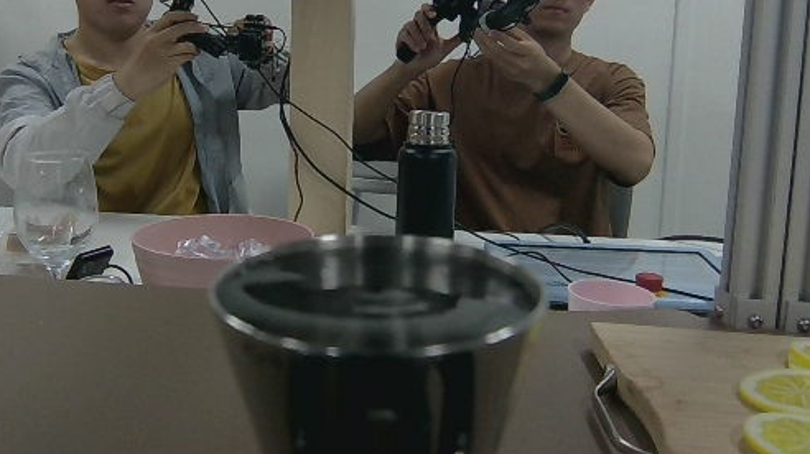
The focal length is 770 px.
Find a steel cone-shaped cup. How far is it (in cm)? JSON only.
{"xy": [395, 387], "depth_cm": 16.7}
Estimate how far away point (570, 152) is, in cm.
149.4
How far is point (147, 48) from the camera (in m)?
1.212
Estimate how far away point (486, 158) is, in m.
1.583
